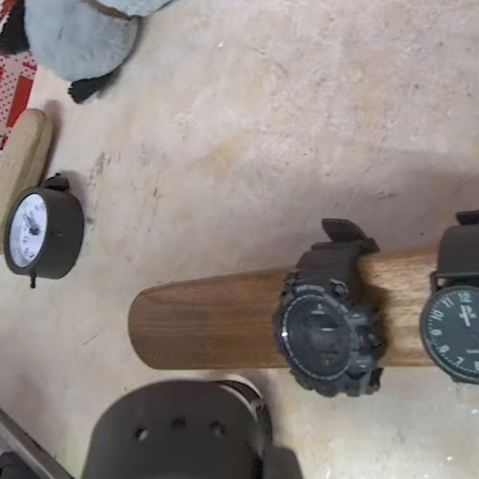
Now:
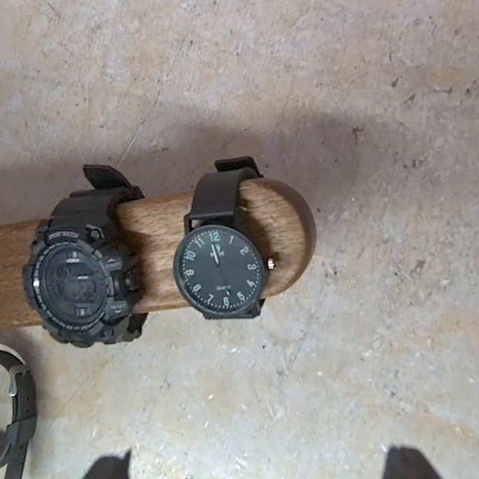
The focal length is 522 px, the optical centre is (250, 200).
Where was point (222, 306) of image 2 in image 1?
[473, 371]
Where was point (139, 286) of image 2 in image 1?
[382, 341]
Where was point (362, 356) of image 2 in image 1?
out of view
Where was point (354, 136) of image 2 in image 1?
out of view
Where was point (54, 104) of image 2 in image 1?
[283, 155]
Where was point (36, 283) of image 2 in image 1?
[284, 331]
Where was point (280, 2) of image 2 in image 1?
out of view
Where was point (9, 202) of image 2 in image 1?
[245, 246]
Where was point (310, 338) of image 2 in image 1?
out of view
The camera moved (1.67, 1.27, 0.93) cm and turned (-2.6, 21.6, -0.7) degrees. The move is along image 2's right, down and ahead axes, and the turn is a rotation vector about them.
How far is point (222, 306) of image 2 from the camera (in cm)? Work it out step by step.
In image 1: (473, 371)
Lens distortion: small, but non-square pixels can throw off triangulation
Depth: about 22.3 cm
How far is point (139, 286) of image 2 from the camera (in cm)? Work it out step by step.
In image 1: (382, 341)
Lens distortion: small, but non-square pixels can throw off triangulation
Depth: about 23.1 cm
